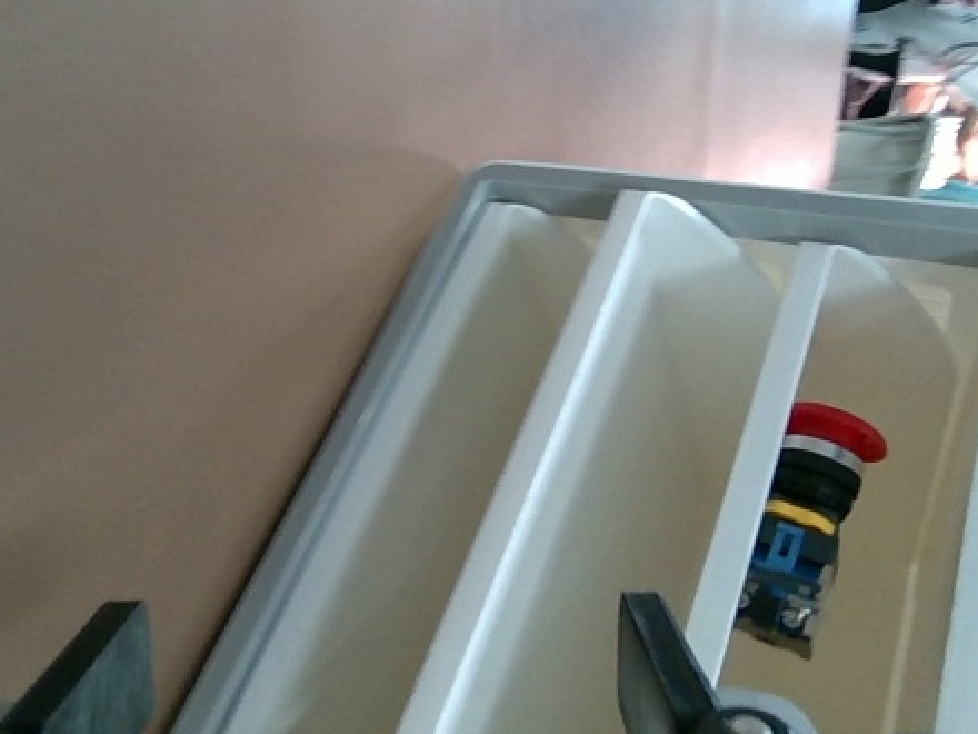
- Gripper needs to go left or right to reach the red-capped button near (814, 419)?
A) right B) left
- A
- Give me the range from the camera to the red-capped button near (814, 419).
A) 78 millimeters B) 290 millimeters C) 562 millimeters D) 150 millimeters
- B
